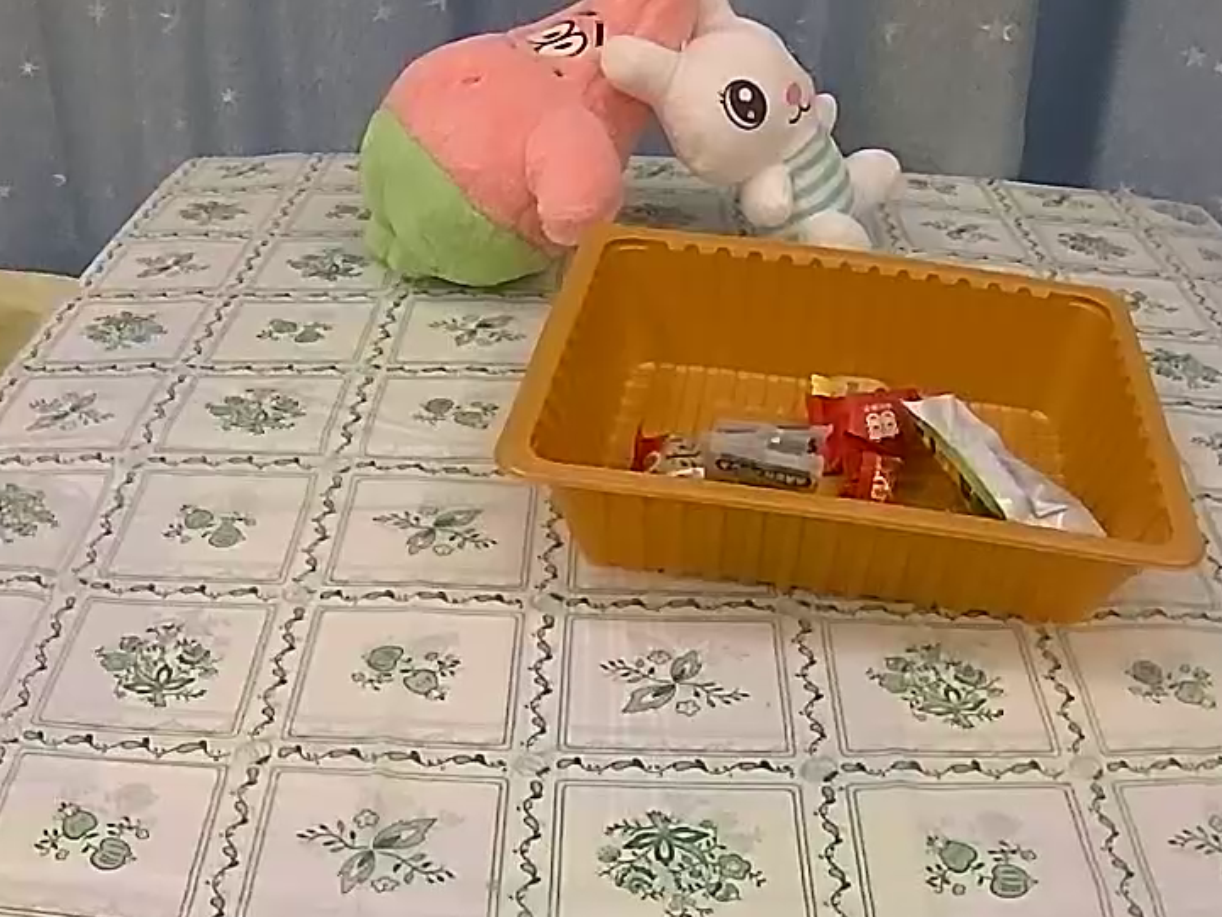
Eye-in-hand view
Depth reading at the white bunny plush?
[a] 35.1 cm
[b] 18.6 cm
[c] 66.1 cm
[d] 9.9 cm
c
Check whether the orange tray measures more than 60 cm from side to side.
[a] Yes
[b] No
b
Distance of the orange tray from the lens?
[a] 62.1 cm
[b] 130.0 cm
[c] 29.7 cm
[d] 272.1 cm
a
